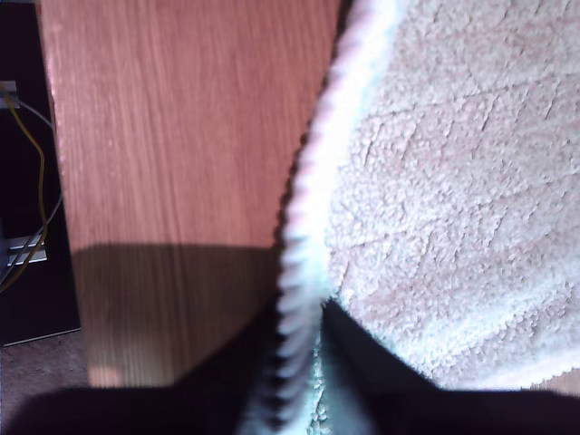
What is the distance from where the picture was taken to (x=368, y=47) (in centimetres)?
13.7

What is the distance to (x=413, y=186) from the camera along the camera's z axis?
14.6cm

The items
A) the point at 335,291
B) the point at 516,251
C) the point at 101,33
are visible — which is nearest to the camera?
the point at 101,33

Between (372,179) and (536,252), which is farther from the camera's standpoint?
(536,252)

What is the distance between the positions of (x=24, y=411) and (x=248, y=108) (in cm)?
9.7

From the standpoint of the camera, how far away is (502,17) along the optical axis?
0.156 meters

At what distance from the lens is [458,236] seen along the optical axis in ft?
0.509

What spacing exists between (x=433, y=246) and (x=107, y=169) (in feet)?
0.368

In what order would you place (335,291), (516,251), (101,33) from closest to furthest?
(101,33) < (335,291) < (516,251)

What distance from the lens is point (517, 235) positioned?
166 millimetres

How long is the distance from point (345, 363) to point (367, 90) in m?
0.090

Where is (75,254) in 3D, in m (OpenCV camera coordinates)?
(-0.060, 0.009, 0.113)

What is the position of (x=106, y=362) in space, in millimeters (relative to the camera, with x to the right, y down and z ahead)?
(-54, 40, 117)

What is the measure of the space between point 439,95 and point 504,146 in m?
0.035

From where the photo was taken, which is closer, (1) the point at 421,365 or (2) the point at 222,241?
(2) the point at 222,241

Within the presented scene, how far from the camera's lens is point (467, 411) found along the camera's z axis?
53mm

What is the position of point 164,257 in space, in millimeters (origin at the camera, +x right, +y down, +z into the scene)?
(-39, 11, 121)

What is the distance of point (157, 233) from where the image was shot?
120 mm

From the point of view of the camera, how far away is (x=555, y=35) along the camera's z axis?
167mm

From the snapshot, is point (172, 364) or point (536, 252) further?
point (536, 252)

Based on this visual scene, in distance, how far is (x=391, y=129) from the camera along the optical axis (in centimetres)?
14.2

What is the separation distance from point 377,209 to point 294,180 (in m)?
0.032
